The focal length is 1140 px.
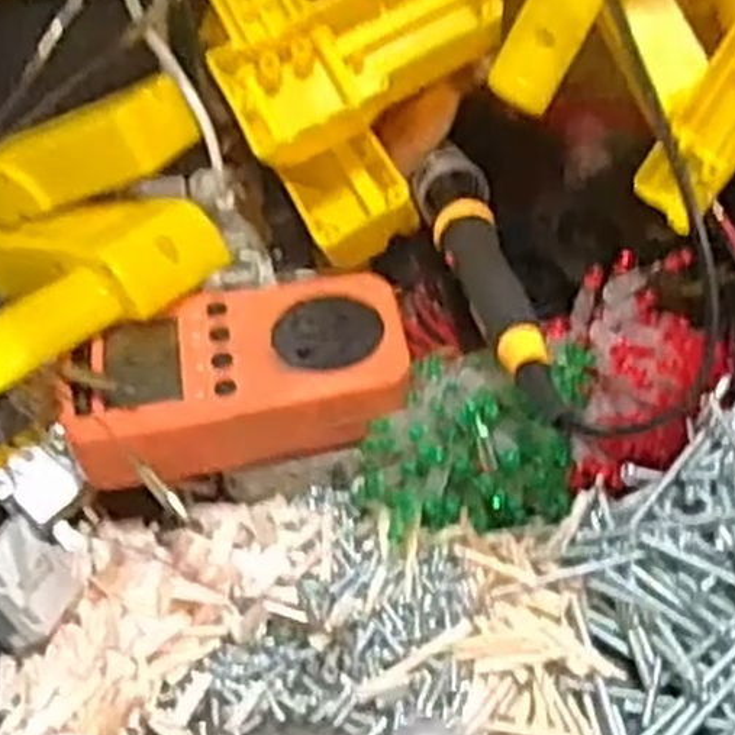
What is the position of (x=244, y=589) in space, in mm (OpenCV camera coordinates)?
(-44, 80, 408)

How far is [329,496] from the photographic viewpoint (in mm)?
436

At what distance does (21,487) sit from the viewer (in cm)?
43.4

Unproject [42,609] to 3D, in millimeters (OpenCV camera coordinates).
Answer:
(-113, 85, 399)

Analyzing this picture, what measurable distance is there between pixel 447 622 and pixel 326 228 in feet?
0.560

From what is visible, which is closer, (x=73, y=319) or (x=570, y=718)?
(x=570, y=718)

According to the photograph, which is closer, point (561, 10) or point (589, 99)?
point (561, 10)

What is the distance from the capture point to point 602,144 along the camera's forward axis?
508mm

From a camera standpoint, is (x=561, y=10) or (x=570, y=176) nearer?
(x=561, y=10)

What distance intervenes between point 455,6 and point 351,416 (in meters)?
0.186

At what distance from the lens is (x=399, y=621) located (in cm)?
40.3

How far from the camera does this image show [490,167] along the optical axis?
495mm

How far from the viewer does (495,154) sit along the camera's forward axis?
495 millimetres

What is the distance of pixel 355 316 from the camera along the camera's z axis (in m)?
0.431

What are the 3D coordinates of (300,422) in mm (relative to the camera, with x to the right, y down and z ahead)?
(-24, 20, 414)

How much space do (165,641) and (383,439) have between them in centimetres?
10.3

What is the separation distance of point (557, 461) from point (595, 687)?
0.085m

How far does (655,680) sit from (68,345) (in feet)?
0.792

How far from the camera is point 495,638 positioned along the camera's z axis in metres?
0.394

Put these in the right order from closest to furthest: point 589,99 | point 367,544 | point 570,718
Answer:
1. point 570,718
2. point 367,544
3. point 589,99

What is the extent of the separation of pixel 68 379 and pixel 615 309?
20.3 cm

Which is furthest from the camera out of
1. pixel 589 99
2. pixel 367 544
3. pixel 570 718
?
pixel 589 99

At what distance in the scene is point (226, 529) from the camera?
422mm
